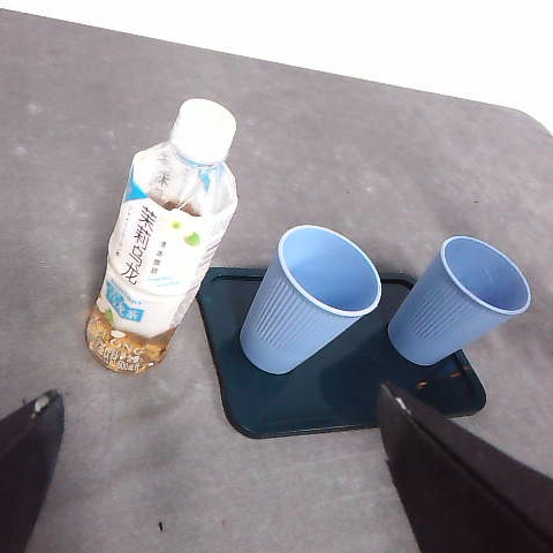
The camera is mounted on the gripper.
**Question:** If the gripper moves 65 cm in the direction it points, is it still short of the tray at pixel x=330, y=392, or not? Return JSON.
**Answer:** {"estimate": false}

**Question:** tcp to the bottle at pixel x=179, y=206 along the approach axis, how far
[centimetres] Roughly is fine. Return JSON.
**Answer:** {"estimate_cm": 16}

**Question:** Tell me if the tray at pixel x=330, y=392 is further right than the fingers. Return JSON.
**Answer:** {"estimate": true}

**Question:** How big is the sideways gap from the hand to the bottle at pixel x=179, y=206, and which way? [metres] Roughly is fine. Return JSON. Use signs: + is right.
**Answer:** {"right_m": -0.02}

